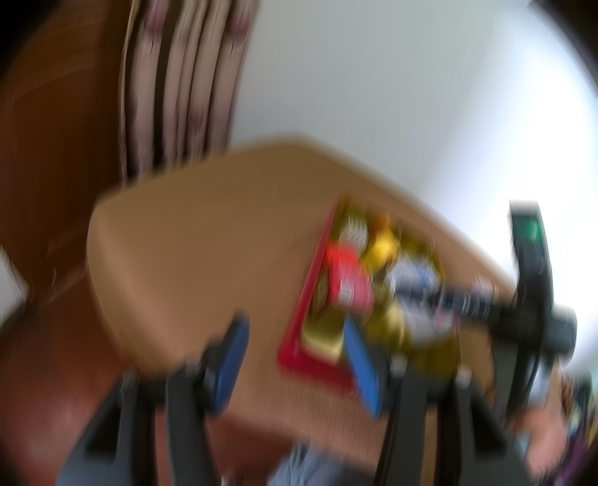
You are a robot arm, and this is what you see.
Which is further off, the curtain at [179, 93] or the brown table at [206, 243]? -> curtain
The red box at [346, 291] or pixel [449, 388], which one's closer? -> pixel [449, 388]
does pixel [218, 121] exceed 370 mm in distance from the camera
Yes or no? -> Yes.
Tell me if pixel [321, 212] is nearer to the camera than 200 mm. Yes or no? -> No.
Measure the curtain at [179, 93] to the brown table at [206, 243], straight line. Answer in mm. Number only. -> 619
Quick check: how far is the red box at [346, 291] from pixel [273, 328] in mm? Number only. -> 84
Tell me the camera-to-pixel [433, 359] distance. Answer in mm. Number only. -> 216
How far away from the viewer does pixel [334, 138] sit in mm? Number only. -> 607
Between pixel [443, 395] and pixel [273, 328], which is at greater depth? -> pixel [273, 328]
